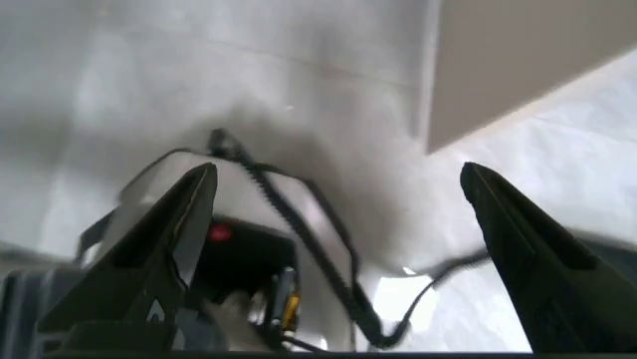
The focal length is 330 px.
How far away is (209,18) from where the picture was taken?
2.689 feet

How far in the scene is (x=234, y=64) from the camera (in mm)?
803

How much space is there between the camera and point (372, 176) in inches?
28.72

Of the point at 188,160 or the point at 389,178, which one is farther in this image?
the point at 389,178

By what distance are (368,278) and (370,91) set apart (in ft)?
1.372

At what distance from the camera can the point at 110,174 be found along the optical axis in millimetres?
853

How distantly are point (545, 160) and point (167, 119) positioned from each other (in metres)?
0.874

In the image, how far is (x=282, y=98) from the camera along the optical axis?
0.777 metres

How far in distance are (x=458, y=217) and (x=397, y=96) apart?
0.294 metres

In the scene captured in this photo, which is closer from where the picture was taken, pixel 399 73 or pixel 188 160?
pixel 188 160

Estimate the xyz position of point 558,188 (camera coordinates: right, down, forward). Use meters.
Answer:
(0.486, 0.023, 0.653)

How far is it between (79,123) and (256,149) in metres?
0.519

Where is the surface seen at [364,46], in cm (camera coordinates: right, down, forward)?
(10.6, -29.9, 74.3)

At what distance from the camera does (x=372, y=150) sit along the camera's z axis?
732 millimetres

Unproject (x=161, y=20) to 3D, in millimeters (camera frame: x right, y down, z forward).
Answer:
(-410, -411, 848)

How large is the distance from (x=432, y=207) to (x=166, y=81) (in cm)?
72.3

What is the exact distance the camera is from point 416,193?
2.329ft

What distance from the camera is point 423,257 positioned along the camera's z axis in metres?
0.699

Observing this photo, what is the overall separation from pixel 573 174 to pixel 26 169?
125.4cm

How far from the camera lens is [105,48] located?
880 mm
